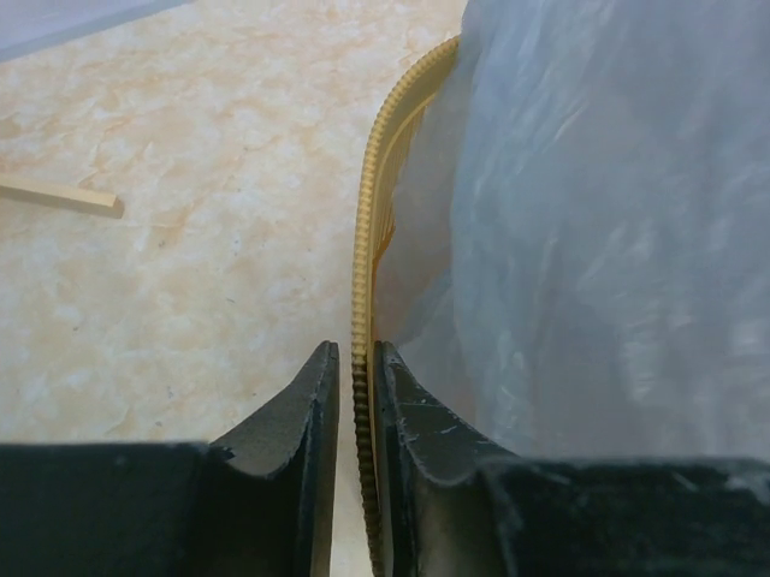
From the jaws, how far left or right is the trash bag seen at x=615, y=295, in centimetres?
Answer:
13.5 centimetres to the right
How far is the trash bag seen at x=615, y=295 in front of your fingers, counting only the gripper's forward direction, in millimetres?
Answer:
Approximately 91 millimetres
